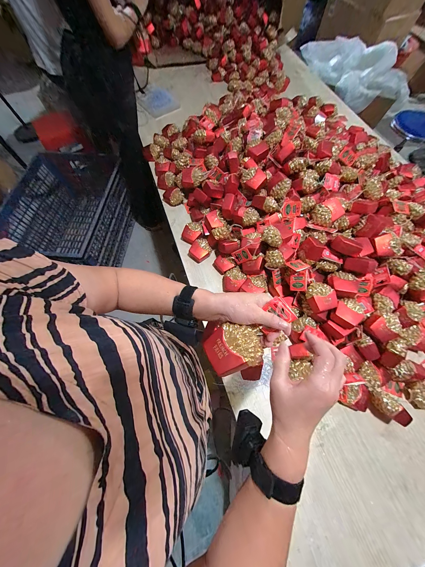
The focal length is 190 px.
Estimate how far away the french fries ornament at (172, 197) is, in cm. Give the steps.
Edge pixels: (162, 197), (184, 197)
Real size ≈ 9.0 cm
Size in pixels = 184 − 162 = 22 px
Distance = focal length × real size ÷ size in pixels = 190 × 9.0 ÷ 22 = 77.7 cm
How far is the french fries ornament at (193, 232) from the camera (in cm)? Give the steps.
Edge pixels: (191, 222), (191, 244)
Real size ≈ 8.5 cm
Size in pixels = 244 − 222 = 22 px
Distance = focal length × real size ÷ size in pixels = 190 × 8.5 ÷ 22 = 73.4 cm
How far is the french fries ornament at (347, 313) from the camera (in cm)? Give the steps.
Edge pixels: (338, 302), (364, 319)
Real size ≈ 8.7 cm
Size in pixels = √((364 − 338)² + (319 − 302)²) = 31 px
Distance = focal length × real size ÷ size in pixels = 190 × 8.7 ÷ 31 = 53.3 cm
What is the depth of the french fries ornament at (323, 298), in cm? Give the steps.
Edge pixels: (305, 298), (337, 298)
Real size ≈ 8.9 cm
Size in pixels = 337 − 305 = 32 px
Distance = focal length × real size ÷ size in pixels = 190 × 8.9 ÷ 32 = 52.8 cm
